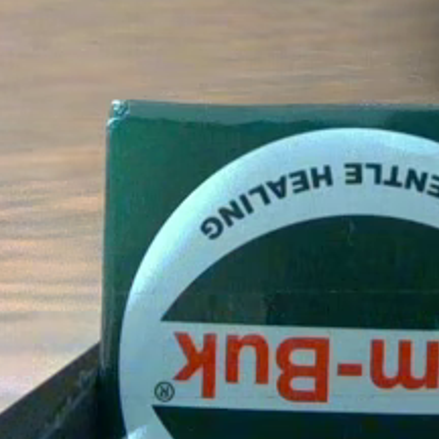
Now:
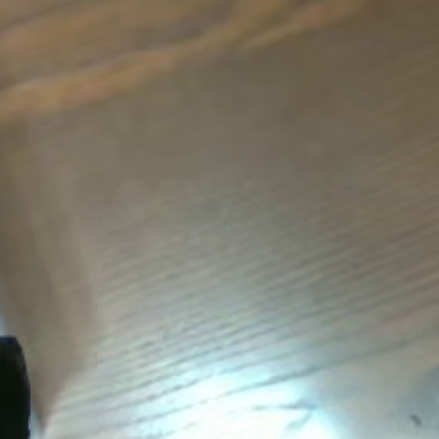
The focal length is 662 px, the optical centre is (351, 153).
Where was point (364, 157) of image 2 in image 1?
out of view
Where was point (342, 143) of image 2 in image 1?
out of view
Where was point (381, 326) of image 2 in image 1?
out of view
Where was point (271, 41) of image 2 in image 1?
out of view
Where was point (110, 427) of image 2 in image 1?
out of view
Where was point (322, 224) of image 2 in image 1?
out of view
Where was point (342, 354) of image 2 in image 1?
out of view
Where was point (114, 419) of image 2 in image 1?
out of view
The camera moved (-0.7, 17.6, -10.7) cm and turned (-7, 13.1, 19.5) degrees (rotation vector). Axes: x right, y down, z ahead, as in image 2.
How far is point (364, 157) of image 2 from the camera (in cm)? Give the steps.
Same point in image 1: out of view, so can't triangulate
Depth ≈ 32.6 cm
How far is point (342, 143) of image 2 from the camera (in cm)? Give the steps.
Same point in image 1: out of view, so can't triangulate
Depth ≈ 32.5 cm
